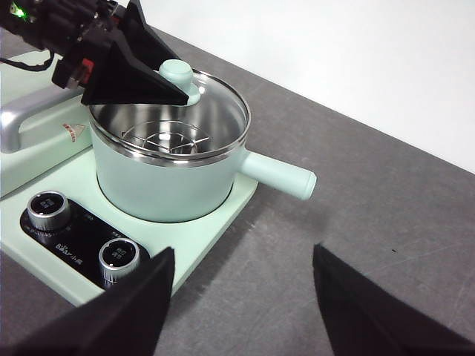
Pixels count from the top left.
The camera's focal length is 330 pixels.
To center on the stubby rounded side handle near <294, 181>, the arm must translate right.
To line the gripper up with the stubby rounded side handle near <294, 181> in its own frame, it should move 5.1 centimetres right and 5.5 centimetres down.
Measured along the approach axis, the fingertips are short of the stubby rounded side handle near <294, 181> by 21.0 centimetres.
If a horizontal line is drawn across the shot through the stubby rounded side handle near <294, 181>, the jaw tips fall below it.
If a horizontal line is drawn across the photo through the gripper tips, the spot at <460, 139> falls above it.
